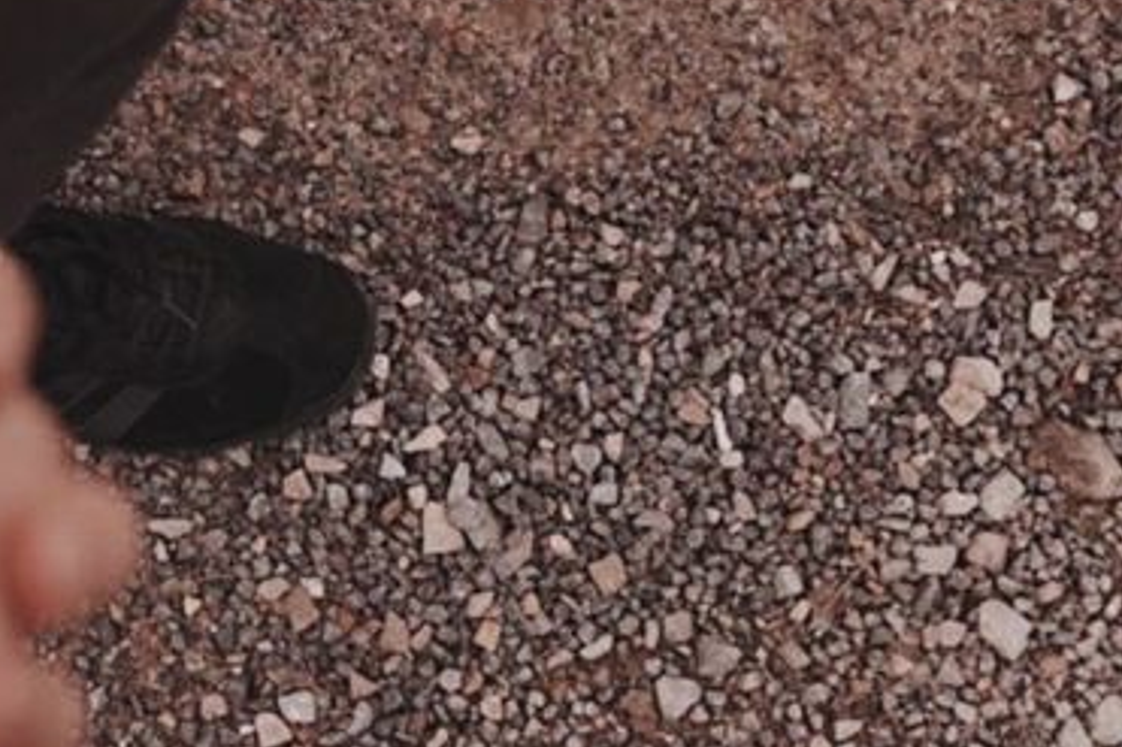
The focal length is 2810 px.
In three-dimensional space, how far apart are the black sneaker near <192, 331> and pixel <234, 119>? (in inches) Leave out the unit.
4.9

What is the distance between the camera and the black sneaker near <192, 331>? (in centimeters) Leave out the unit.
127.3

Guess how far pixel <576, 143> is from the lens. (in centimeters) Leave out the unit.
132.2

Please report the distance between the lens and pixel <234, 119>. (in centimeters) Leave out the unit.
133.5

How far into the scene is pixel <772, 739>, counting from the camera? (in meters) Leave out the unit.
1.323

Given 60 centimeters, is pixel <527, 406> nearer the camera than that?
no

